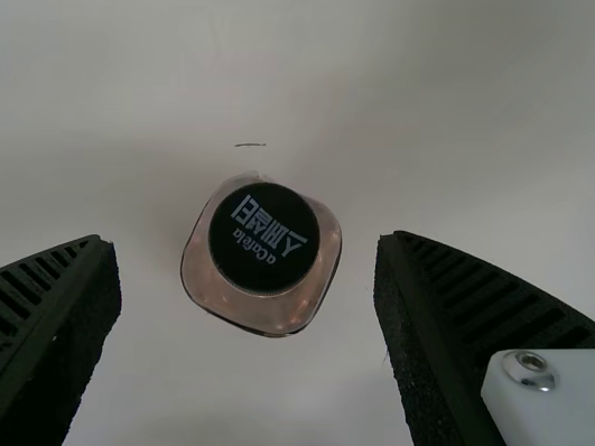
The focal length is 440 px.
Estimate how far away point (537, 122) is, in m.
0.350
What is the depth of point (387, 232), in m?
0.328
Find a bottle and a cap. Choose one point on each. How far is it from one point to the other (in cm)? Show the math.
Bottle: at (262, 249), depth ≈ 15.7 cm
Cap: at (262, 226), depth ≈ 15.8 cm
Difference in the image plane ≈ 0.8 cm
Depth difference = 15.8 - 15.7 = 0.1 cm
Total distance = √(difference in the image plane² + depth difference²) = √(0.8² + 0.1²) = 0.8 cm
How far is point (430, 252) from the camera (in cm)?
10.9
